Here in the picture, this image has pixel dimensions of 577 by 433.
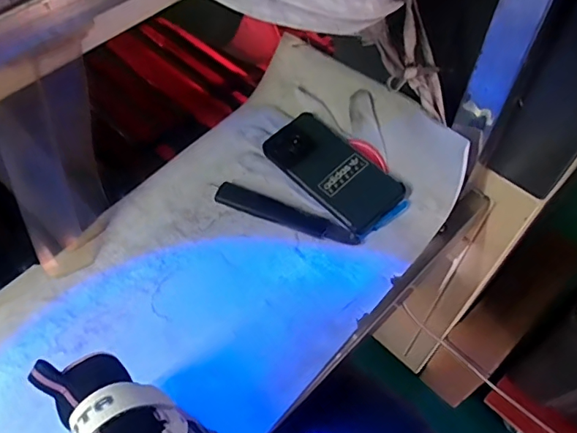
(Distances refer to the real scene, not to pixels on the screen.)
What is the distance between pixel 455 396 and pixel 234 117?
817 mm

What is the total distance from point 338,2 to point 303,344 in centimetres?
30.5

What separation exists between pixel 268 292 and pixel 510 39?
0.319 metres

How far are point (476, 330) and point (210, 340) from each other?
0.694m

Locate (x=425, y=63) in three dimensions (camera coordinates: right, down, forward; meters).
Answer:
(0.123, -0.136, 0.439)

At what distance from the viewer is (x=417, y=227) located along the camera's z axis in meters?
0.545

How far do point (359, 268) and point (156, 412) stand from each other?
264 mm

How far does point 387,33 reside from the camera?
422mm

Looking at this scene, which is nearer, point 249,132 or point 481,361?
point 249,132

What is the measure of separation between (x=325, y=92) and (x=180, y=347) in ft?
1.140

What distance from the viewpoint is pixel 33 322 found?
1.625 ft

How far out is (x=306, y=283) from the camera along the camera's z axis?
1.687ft

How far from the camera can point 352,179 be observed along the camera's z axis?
1.818 feet

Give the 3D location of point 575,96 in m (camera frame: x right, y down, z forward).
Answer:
(0.246, -0.103, 0.422)

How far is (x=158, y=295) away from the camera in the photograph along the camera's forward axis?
0.512 meters

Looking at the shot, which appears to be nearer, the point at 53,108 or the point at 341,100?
the point at 53,108

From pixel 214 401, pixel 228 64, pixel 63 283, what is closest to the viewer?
pixel 214 401

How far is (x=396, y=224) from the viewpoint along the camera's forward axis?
546 mm

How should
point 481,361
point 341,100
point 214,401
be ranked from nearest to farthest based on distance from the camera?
1. point 214,401
2. point 341,100
3. point 481,361

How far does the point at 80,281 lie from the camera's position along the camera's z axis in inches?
20.40

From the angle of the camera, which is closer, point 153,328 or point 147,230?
point 153,328

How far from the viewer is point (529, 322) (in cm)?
100.8

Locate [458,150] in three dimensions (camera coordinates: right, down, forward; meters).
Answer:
(0.172, -0.067, 0.500)
